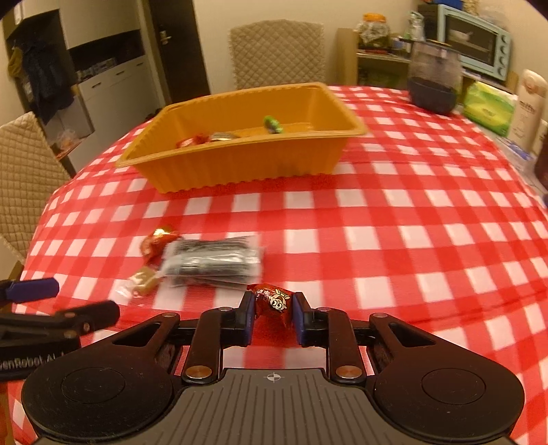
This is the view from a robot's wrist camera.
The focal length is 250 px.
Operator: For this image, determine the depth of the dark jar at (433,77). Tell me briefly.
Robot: Close to 37.7cm.
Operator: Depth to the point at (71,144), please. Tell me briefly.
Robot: It's 158.4cm away.
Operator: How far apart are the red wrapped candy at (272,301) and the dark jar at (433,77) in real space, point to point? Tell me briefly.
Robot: Estimated: 55.1cm.
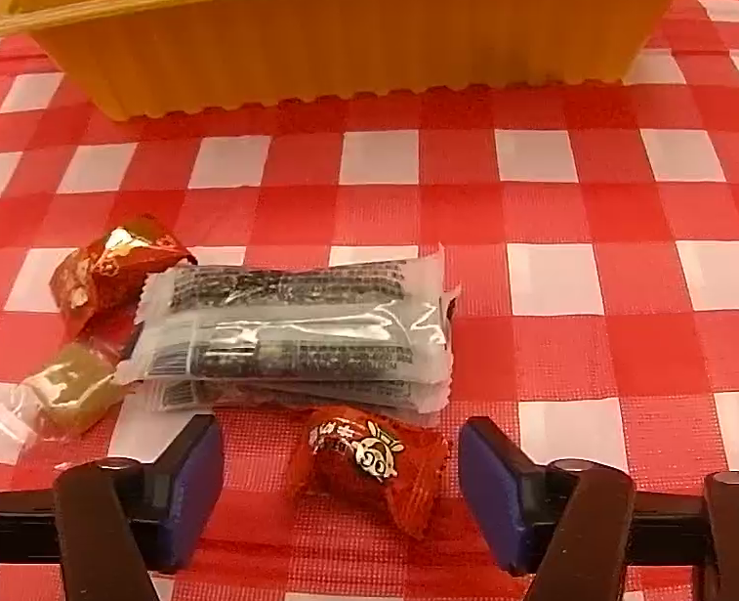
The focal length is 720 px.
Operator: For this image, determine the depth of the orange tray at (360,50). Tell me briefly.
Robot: Close to 25.3cm.
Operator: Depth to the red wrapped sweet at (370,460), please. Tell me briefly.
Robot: It's 16.7cm away.
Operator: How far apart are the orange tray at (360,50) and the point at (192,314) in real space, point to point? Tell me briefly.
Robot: Estimated: 12.1cm.
